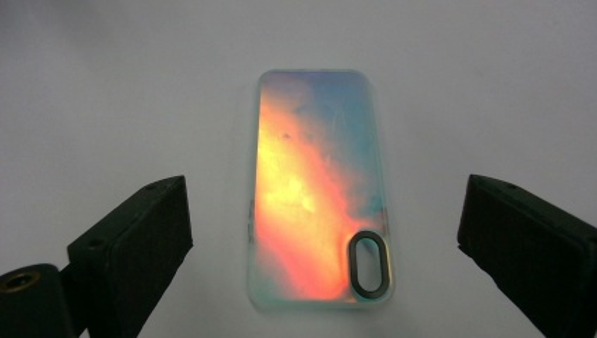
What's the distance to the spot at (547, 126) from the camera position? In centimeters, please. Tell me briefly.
The depth of the spot at (547, 126) is 20.6 cm.
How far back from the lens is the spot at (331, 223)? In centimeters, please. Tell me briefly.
In camera coordinates, the spot at (331, 223) has a depth of 16.4 cm.
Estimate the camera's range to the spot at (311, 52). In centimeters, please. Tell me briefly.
In this image, the depth of the spot at (311, 52) is roughly 22.5 cm.
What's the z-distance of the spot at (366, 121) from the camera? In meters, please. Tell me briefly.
Seen from the camera, the spot at (366, 121) lies at a depth of 0.190 m.
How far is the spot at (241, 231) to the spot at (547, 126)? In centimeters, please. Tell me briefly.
The distance of the spot at (241, 231) from the spot at (547, 126) is about 21.4 cm.
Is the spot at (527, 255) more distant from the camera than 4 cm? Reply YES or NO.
YES
